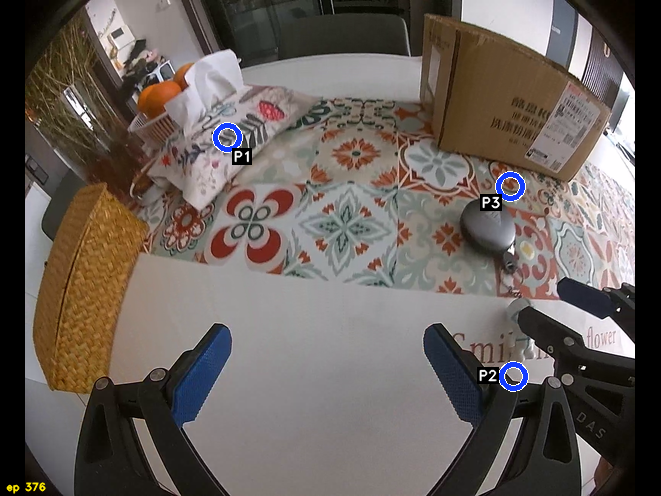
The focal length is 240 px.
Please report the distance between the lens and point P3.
That's 20.3 cm.
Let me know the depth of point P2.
13.1 cm, roughly.
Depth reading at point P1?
It's 21.8 cm away.
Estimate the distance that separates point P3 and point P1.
It comes to 33.0 cm.
